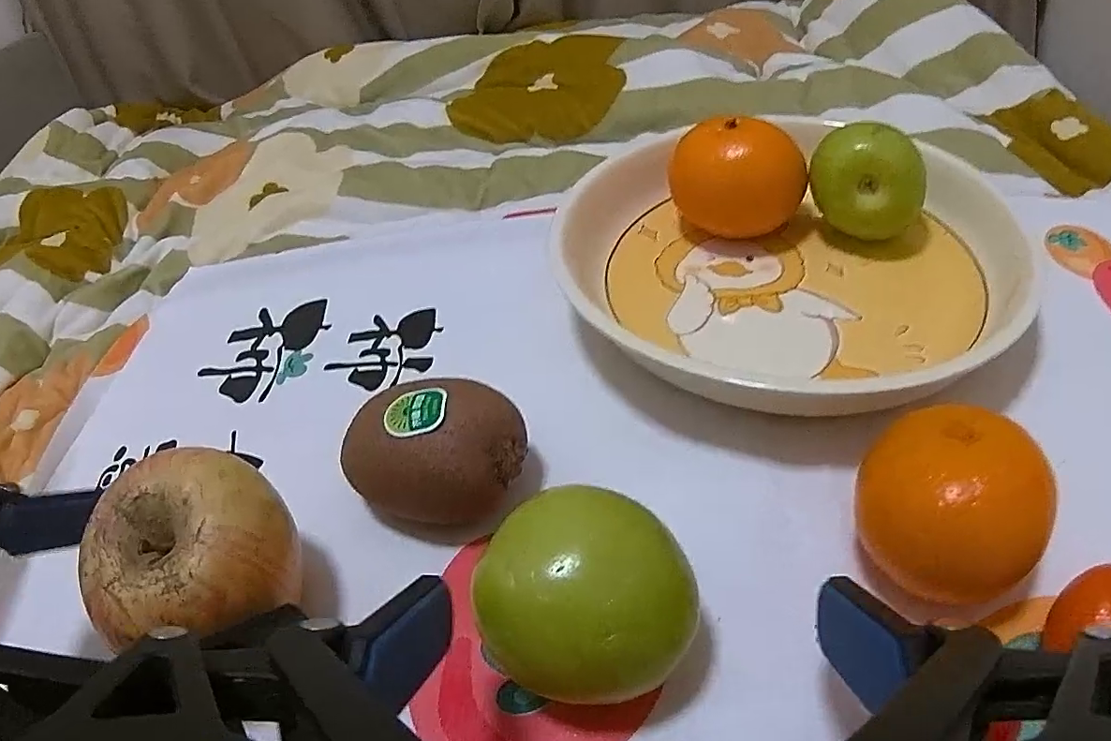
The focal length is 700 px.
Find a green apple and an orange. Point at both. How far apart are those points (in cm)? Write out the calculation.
Green apple: at (585, 587), depth ≈ 15.6 cm
Orange: at (955, 494), depth ≈ 16.4 cm
Offset across the image ≈ 9.5 cm
Depth offset = 16.4 − 15.6 = 0.8 cm
Distance = √(offset across the image² + depth offset²) = √(9.5² + 0.8²) = 9.5 cm
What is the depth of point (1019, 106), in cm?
76.1
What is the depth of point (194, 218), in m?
0.828
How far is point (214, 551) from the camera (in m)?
0.163
